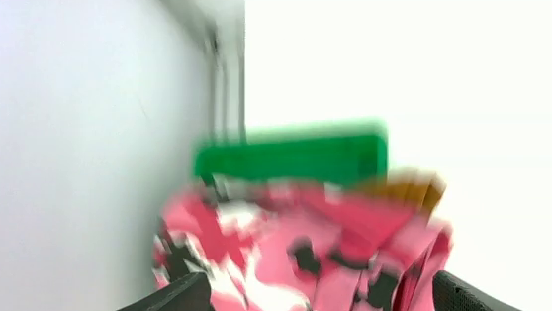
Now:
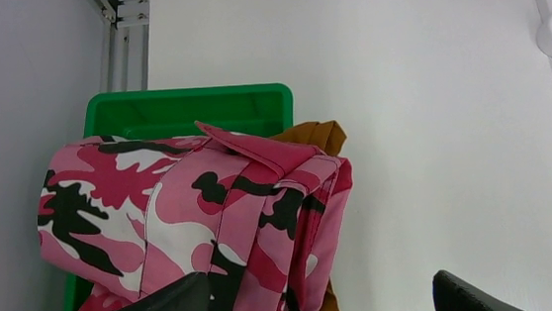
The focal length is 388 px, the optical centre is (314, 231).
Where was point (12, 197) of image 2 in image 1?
[132, 241]
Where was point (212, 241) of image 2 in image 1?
[307, 308]
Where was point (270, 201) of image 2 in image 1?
[365, 277]
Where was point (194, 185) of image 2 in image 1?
[289, 249]
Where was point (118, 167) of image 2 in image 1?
[219, 223]
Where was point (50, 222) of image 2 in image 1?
[162, 267]
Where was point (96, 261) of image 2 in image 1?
hidden
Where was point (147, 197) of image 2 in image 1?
[246, 256]
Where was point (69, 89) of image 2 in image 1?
[176, 128]
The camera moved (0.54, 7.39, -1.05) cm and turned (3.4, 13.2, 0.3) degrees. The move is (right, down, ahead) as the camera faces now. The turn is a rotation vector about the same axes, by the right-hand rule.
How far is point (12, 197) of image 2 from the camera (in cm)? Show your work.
In image 1: (132, 241)
Lens distortion: small
Without the rotation = (132, 241) rotated by (-3.4, -13.2, -0.3) degrees = (6, 269)
Parallax in y = 269 − 197 = 72 px
Pixels from centre = 269 − 231 = 38 px
Depth = (focal length × move down − pixels from centre × move ahead) ÷ parallax = (388 × 7.39 − 38 × (-1.05)) ÷ 72 = (2867.32 − (-39.9)) ÷ 72 = 2907.22 ÷ 72 = 40.4 cm
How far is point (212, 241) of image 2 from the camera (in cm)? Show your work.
In image 1: (307, 308)
Lens distortion: small
Without the rotation = (307, 308) rotated by (-3.4, -13.2, -0.3) degrees = (215, 335)
Parallax in y = 335 − 241 = 94 px
Pixels from centre = 335 − 231 = 104 px
Depth = (focal length × move down − pixels from centre × move ahead) ÷ parallax = (388 × 7.39 − 104 × (-1.05)) ÷ 94 = (2867.32 − (-109.2)) ÷ 94 = 2976.52 ÷ 94 = 31.7 cm
